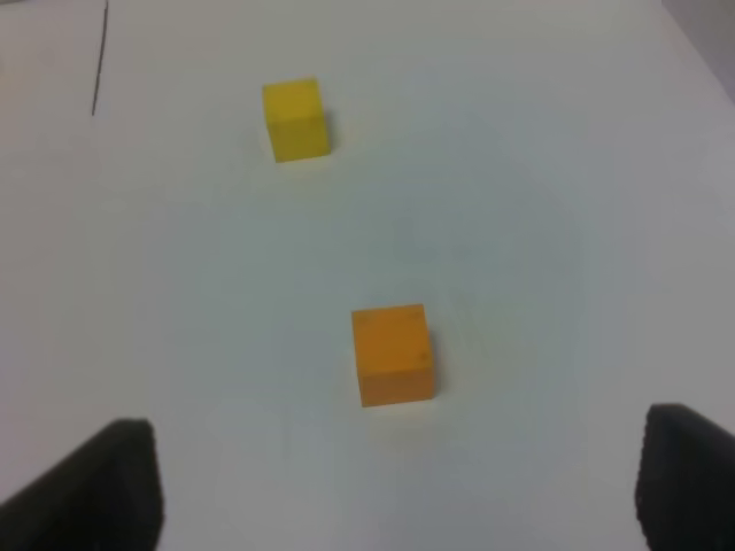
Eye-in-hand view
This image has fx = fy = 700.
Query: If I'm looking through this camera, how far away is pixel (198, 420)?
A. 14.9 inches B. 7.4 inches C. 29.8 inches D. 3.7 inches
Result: A
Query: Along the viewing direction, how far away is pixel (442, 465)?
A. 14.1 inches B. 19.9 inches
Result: A
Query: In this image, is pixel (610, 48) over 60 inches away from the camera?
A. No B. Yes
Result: A
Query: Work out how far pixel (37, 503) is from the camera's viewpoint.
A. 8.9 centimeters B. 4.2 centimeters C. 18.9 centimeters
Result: A
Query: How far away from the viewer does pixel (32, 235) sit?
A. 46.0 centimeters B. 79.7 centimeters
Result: A
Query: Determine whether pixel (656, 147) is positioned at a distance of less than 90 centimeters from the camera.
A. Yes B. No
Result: A
